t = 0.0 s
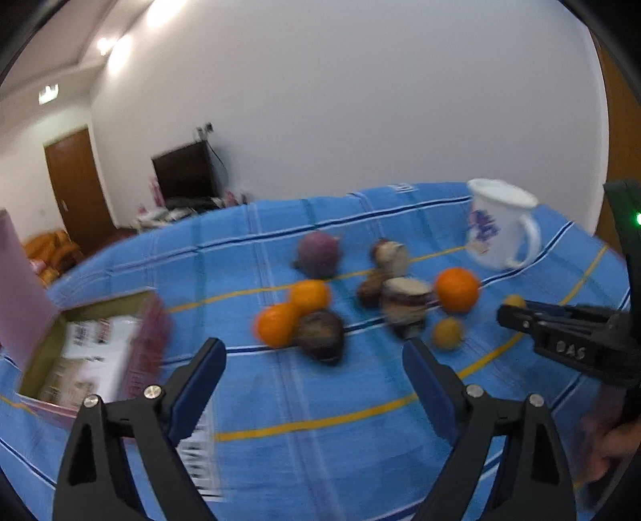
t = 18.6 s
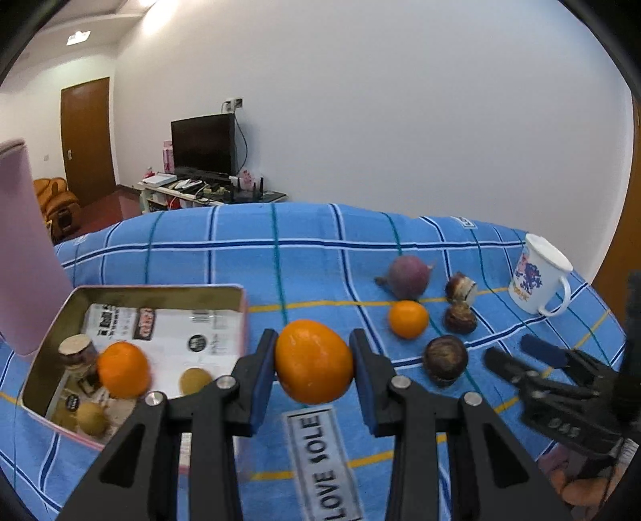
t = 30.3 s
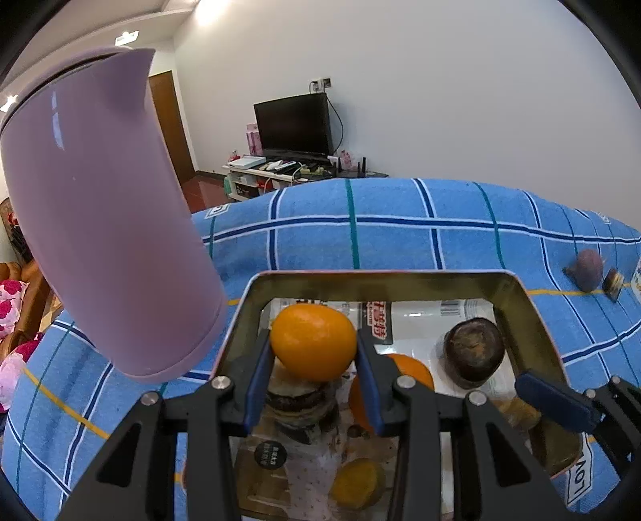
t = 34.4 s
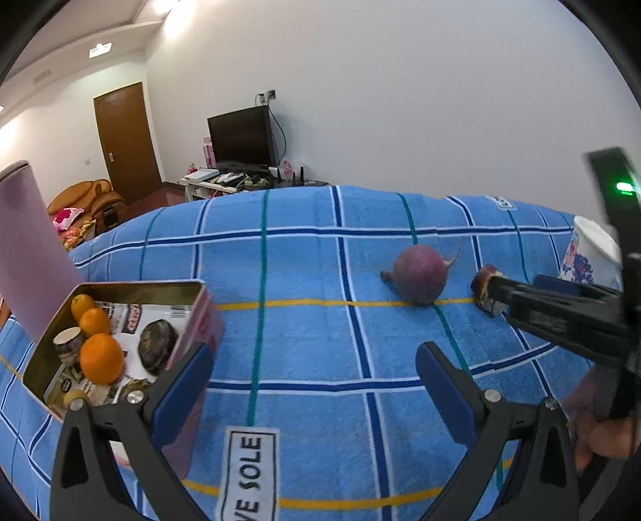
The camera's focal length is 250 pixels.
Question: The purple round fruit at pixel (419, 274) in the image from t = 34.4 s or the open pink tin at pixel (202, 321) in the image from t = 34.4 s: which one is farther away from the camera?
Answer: purple round fruit

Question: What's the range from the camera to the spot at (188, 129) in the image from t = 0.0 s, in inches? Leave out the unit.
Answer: 58.7

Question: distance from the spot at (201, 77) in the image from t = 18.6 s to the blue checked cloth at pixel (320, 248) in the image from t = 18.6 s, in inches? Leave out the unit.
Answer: 81.7

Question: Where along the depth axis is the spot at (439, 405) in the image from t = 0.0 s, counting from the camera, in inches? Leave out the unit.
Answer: 2.7

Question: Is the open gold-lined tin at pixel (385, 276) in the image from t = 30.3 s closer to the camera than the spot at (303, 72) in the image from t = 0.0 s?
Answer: yep

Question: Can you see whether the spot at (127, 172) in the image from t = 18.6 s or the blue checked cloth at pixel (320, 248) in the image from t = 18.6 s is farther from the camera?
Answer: spot at (127, 172) in the image from t = 18.6 s

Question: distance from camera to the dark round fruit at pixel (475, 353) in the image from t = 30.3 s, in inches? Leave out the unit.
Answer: 4.8

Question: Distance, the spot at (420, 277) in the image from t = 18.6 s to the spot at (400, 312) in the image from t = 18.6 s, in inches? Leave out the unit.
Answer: 2.2

